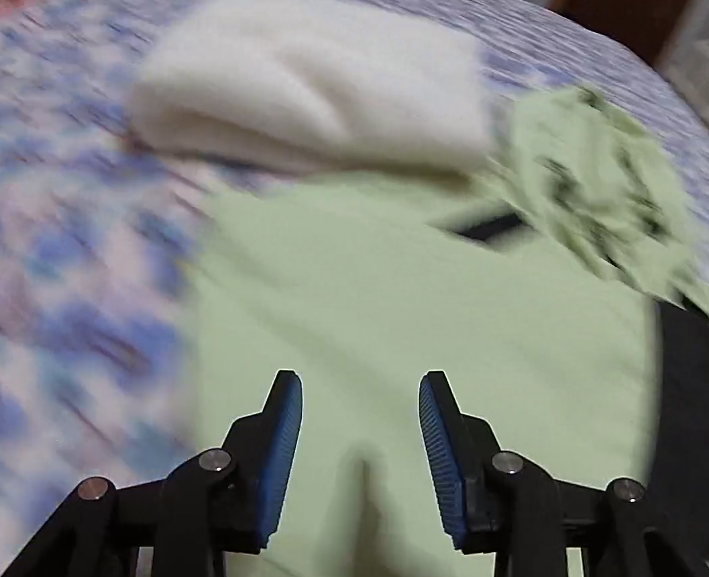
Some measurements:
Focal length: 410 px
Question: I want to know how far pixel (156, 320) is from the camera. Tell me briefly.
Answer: By my estimate, pixel (156, 320) is 7.3 inches from the camera.

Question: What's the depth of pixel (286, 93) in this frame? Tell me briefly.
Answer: The photo places pixel (286, 93) at a depth of 9.1 inches.

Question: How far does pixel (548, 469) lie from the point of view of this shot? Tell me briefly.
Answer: The distance between the lens and pixel (548, 469) is 6.7 inches.

